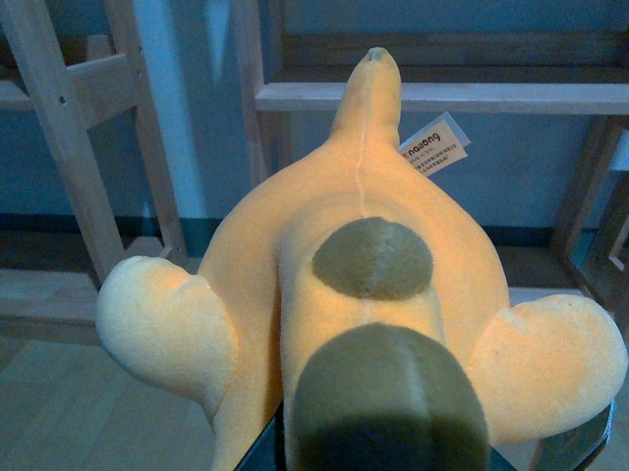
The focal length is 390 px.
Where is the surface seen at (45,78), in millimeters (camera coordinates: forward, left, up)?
(528, 366, 221)

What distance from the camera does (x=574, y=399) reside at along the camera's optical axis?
0.365 ft

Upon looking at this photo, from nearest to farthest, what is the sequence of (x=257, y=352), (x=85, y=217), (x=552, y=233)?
(x=257, y=352) < (x=85, y=217) < (x=552, y=233)

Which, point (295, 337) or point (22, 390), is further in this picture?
point (22, 390)

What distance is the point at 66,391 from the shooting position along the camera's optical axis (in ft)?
2.323

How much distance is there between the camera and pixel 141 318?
119mm

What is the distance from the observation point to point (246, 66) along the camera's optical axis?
52.4 centimetres

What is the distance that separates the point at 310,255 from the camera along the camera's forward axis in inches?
3.04

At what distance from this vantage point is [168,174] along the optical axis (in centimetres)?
87.3

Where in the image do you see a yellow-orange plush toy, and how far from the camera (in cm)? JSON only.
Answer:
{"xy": [296, 295], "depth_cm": 7.3}

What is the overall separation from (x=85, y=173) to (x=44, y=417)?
1.406ft

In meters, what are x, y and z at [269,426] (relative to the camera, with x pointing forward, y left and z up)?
(0.067, 0.008, -0.032)

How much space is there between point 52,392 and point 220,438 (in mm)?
774

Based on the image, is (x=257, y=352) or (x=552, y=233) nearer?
(x=257, y=352)

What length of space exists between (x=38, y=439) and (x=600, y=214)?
119.4 centimetres

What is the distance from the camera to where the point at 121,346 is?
118 mm

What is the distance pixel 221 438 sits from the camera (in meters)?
0.114

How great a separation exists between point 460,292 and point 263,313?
0.060m
